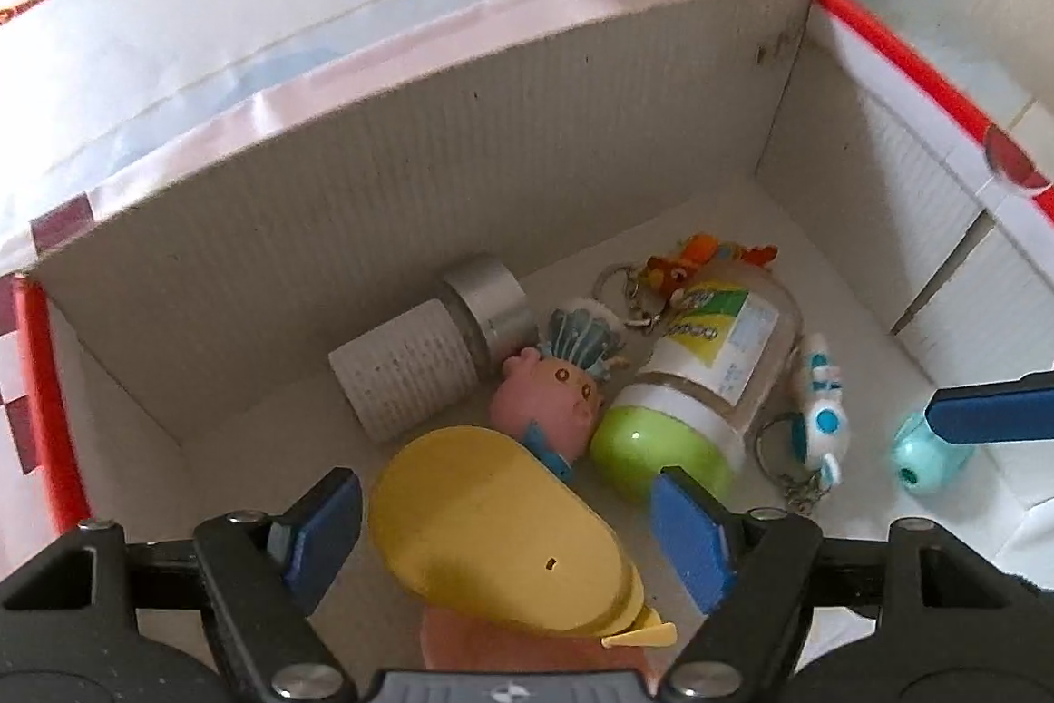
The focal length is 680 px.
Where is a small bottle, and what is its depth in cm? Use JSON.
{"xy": [729, 334], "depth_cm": 20.1}
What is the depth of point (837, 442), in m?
0.20
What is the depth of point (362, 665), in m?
0.19
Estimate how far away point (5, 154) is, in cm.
29.0
